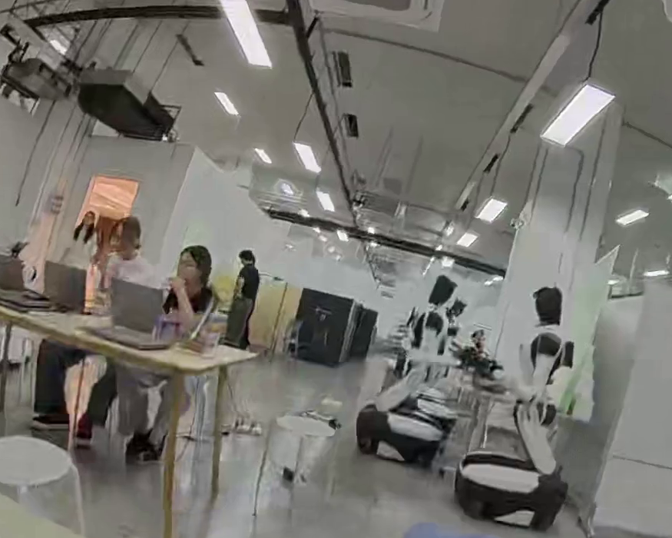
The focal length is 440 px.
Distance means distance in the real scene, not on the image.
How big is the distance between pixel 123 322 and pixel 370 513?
1620 mm

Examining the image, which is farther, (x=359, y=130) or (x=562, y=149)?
(x=359, y=130)

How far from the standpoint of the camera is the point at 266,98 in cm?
829.7

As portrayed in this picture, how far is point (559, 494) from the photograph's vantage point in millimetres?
2102

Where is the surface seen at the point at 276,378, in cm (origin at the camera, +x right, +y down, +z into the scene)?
(-83.3, 141.2, 574.4)

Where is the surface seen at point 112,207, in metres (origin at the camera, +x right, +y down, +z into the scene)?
(-4.003, -1.209, 7.351)

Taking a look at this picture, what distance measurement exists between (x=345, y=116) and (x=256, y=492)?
306.31 inches

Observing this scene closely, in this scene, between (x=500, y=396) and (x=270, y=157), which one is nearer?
(x=500, y=396)

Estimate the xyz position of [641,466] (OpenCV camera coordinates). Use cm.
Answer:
(191.2, 122.2, 208.3)

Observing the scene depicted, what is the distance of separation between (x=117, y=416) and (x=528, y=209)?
5.21 m

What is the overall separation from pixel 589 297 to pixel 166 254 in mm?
5907

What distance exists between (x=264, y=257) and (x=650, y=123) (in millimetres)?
7224

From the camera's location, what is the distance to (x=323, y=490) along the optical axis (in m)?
2.38

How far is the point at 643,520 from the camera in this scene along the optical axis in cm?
199.0

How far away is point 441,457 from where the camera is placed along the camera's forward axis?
3402 millimetres

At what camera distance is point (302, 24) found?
3.97 meters

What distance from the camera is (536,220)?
5.37 meters

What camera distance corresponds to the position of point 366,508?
2217 mm

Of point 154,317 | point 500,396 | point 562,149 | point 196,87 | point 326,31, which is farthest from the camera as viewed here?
point 196,87

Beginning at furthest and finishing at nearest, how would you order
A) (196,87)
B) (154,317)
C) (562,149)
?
(196,87), (562,149), (154,317)

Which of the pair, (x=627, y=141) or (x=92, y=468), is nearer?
(x=92, y=468)

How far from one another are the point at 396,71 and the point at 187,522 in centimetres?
666.1

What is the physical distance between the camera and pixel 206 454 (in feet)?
8.50
